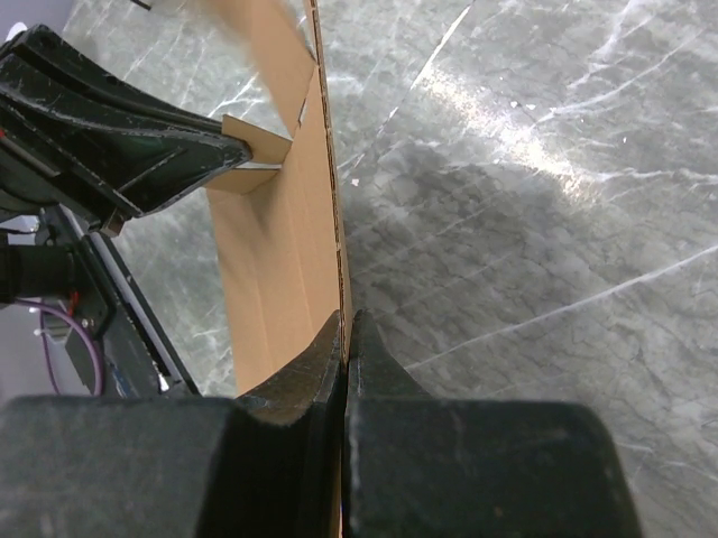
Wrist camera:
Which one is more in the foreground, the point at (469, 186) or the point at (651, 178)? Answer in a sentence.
The point at (651, 178) is closest.
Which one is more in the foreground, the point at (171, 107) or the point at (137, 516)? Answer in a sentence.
The point at (137, 516) is closest.
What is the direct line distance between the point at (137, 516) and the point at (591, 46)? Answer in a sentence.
I'd say 29.8 cm.
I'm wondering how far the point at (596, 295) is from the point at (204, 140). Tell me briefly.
Just about 23.6 cm.
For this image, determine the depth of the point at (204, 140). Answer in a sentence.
I'd estimate 24.8 cm.
